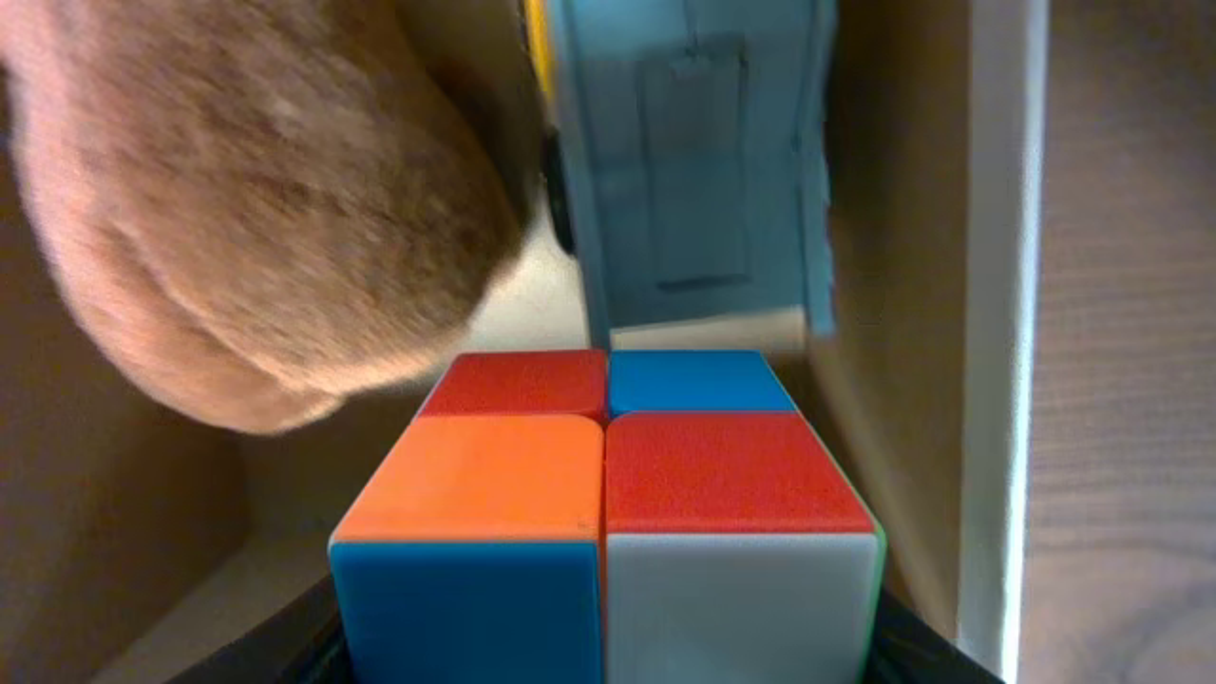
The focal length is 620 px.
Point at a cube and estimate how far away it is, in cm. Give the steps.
Position in the image: (745, 532)
Opposite edges: (607, 548), (884, 548)
Span in the image = 884 − 607 = 277 px
Actual span ≈ 2.6 cm
Depth = focal length × actual span / span in the image = 620 × 2.6 / 277 = 5.8 cm
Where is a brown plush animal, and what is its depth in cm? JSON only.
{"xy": [276, 221], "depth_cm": 9.8}
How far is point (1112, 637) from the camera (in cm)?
20.3
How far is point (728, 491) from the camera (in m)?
0.063
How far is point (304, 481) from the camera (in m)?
0.200
